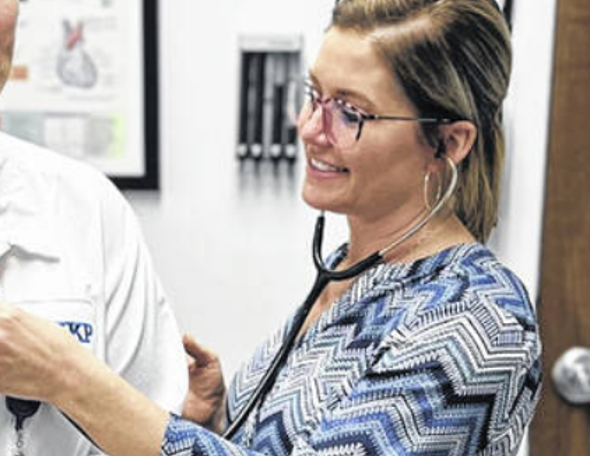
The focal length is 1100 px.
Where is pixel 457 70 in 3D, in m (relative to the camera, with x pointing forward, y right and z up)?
(1.18, 0.17, 0.16)

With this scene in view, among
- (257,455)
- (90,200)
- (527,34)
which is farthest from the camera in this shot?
(527,34)

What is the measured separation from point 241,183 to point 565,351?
614 mm

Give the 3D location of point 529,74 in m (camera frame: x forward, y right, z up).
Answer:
(1.89, 0.38, 0.25)

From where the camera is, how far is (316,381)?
122 centimetres

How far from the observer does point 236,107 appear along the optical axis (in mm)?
1922

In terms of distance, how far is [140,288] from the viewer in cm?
138

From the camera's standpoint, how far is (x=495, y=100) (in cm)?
122

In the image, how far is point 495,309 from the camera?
45.2 inches

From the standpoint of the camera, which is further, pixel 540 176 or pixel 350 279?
pixel 540 176

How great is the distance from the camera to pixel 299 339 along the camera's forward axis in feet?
4.30

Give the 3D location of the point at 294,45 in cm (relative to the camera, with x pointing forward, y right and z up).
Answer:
(189, 0, 31)

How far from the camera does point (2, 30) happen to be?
1.21m

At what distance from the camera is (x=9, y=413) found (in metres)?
1.22

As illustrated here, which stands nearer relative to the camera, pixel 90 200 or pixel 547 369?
pixel 90 200

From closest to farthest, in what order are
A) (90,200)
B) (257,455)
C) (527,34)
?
1. (257,455)
2. (90,200)
3. (527,34)

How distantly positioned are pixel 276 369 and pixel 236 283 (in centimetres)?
70

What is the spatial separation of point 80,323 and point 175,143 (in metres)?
0.71

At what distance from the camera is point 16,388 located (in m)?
1.14

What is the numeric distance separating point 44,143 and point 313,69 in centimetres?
84

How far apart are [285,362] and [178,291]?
2.32 feet

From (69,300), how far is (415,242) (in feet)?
1.32

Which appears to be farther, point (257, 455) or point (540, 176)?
point (540, 176)
